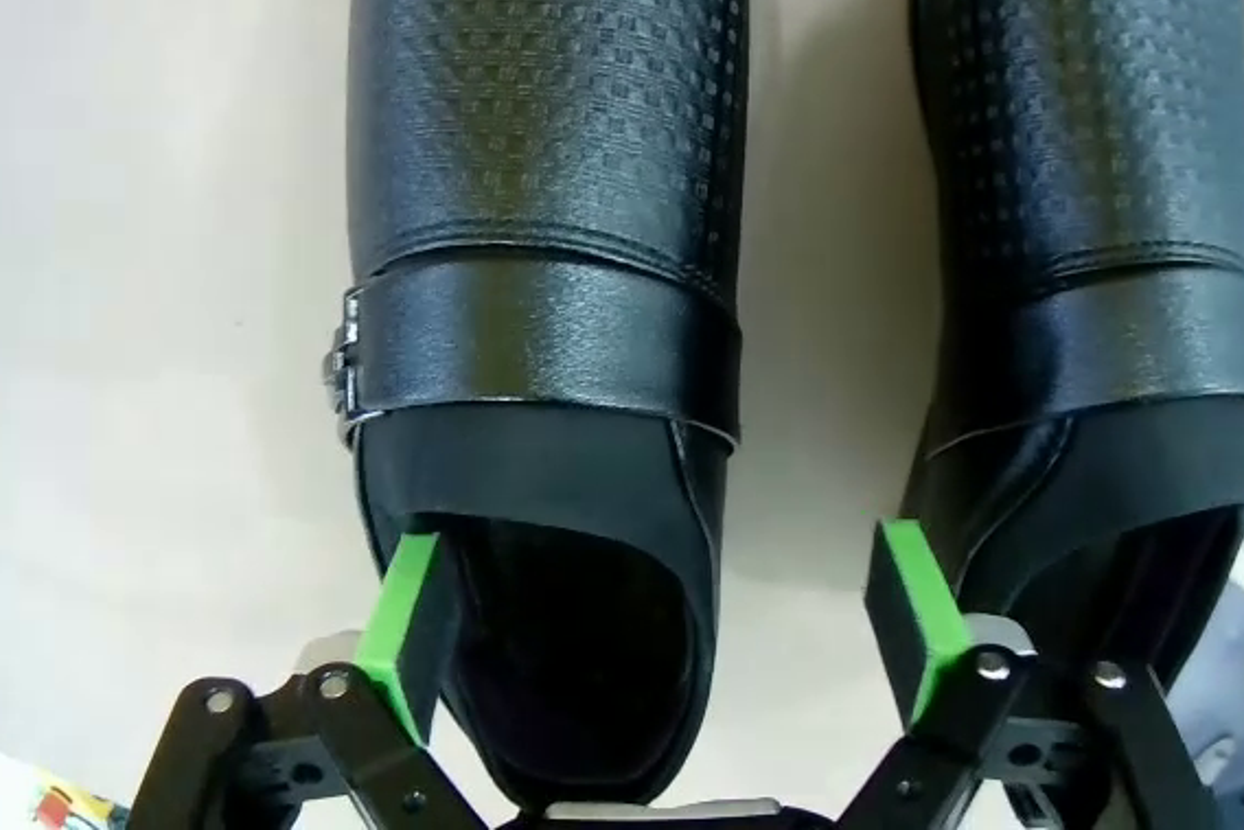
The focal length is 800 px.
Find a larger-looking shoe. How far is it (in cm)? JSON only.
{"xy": [535, 371], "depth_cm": 11.8}
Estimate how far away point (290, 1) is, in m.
0.171
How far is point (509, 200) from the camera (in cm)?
12.2
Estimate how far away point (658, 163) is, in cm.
12.8
